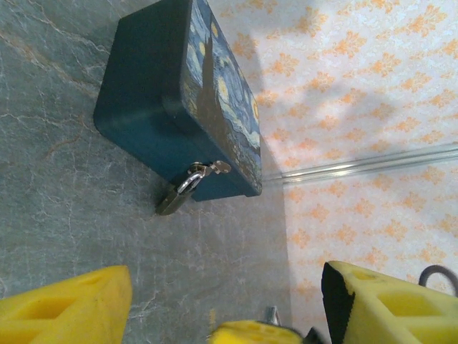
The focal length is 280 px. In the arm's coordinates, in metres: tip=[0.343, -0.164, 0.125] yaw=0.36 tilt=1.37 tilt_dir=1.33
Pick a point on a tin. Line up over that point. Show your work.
Tin: pixel (149, 108)
Going straight down, the gripper lands at: (2, 290)
Error right in the image ≈ 0.021 m
Error up in the image ≈ 0.109 m
Image right, in the arm's axes = (cos(yaw), sin(yaw)) = (cos(0.36), sin(0.36)) = (0.936, 0.352)
Image up, in the arm's axes = (-sin(yaw), cos(yaw)) = (-0.352, 0.936)
Move = error right * image right + error up * image up = 0.021 * (0.936, 0.352) + 0.109 * (-0.352, 0.936) = (-0.019, 0.109) m
New position = tip + move = (0.343, -0.164) + (-0.019, 0.109) = (0.324, -0.055) m
Distance to move = sqrt((-0.019)^2 + 0.109^2) = 0.111 m
Lined up before the move (within 0.02 m)? 0.111 >= 0.02, so no
